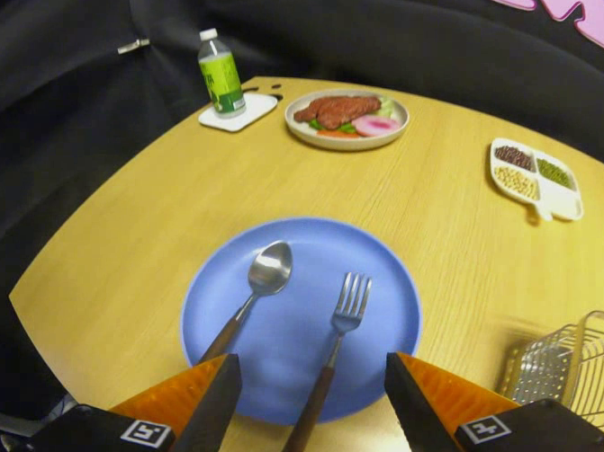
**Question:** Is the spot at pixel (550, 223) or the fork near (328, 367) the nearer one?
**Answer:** the fork near (328, 367)

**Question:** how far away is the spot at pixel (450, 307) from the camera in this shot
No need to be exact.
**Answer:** Roughly 237 mm.

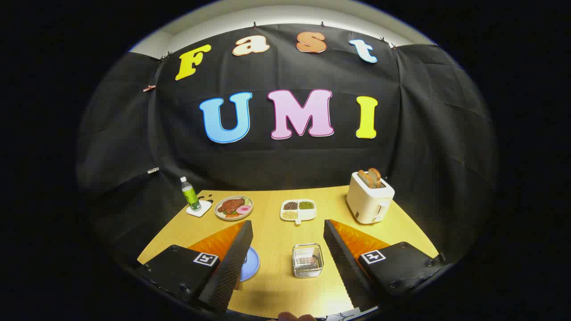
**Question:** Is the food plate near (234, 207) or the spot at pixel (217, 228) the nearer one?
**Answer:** the spot at pixel (217, 228)

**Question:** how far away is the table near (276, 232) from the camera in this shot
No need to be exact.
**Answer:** Roughly 517 mm.

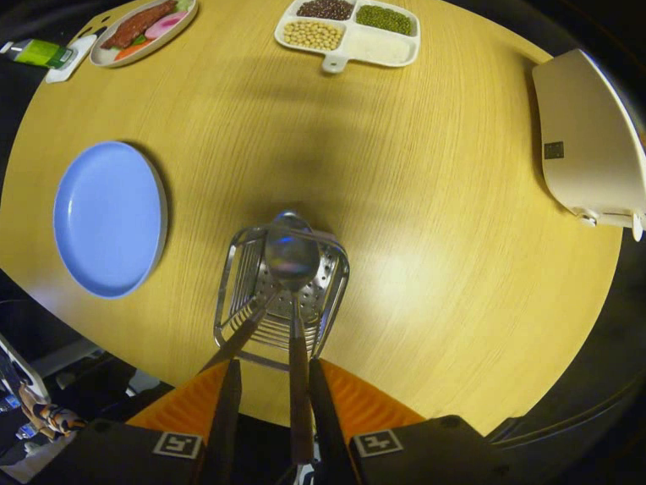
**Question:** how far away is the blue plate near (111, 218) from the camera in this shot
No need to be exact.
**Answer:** Roughly 269 mm.

